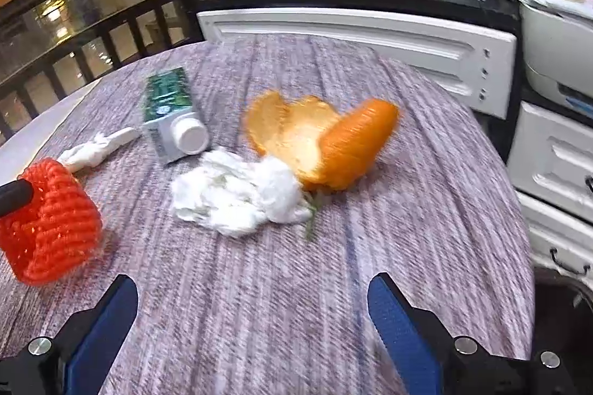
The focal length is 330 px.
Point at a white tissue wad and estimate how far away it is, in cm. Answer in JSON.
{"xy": [230, 196], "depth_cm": 20.9}
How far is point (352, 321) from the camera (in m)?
0.154
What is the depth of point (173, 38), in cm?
144.1
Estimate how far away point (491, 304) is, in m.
0.134
